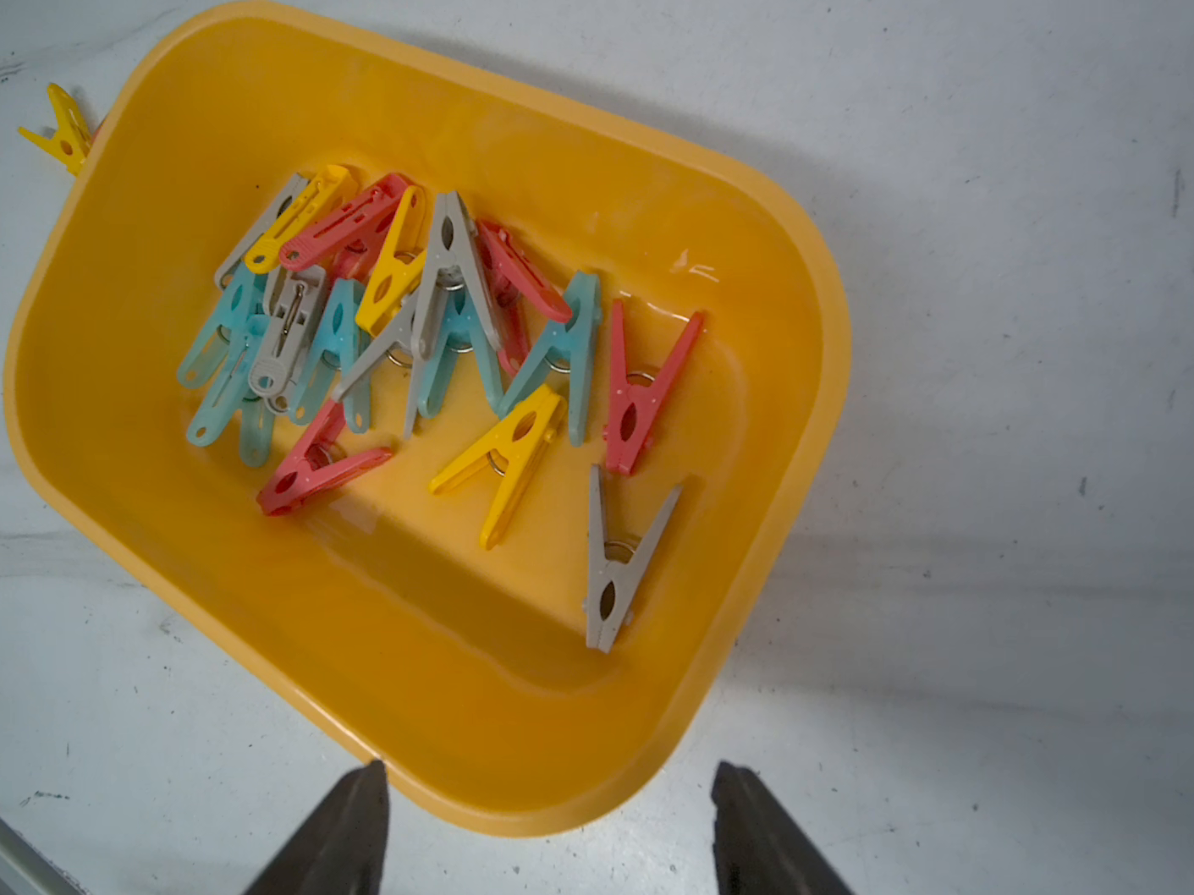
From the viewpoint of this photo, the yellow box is 0.20 meters away.
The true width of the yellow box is 0.17 meters.
